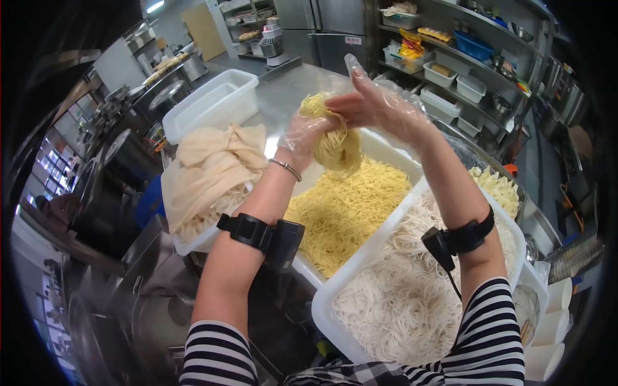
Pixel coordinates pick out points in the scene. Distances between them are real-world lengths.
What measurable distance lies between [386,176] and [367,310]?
0.376m

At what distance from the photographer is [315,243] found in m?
0.518

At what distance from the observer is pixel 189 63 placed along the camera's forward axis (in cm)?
340.5

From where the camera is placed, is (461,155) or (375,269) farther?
(461,155)

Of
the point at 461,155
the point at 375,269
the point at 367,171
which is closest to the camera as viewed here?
the point at 375,269

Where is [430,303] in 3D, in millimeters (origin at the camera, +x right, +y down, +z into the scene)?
(266, 240, 324)

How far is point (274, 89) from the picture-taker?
3.565ft

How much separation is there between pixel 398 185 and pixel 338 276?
32.1 centimetres

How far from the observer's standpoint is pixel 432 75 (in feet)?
3.961

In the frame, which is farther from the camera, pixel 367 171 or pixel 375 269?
pixel 367 171

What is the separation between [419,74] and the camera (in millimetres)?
1391

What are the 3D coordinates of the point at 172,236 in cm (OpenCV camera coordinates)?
(-44.4, 14.0, 52.4)

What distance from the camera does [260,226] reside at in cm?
24.6

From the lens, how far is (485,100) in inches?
43.79

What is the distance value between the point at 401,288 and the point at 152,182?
7.724 ft

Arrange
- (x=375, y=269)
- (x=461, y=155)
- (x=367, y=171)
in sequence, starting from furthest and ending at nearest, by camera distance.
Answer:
1. (x=461, y=155)
2. (x=367, y=171)
3. (x=375, y=269)

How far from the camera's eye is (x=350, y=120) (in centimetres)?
29.1

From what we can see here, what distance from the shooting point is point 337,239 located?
517 mm

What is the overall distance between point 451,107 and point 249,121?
166.7 centimetres

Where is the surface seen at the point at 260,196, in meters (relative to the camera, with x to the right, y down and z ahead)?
(-0.065, 0.004, 0.262)

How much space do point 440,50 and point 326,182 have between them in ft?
5.773

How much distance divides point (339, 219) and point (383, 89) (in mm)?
389
